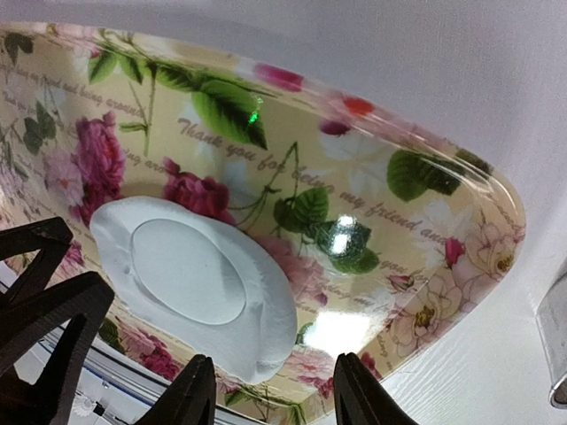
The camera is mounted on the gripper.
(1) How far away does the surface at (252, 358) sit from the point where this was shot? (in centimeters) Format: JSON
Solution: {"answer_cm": 12.3}
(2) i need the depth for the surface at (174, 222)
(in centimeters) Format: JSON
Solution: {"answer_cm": 10.4}
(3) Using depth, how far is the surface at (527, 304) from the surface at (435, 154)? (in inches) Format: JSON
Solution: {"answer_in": 3.2}
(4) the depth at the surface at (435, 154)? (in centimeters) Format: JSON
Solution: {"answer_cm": 5.8}
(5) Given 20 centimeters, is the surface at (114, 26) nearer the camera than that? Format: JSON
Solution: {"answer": true}
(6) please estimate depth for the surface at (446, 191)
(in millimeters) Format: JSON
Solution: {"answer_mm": 73}
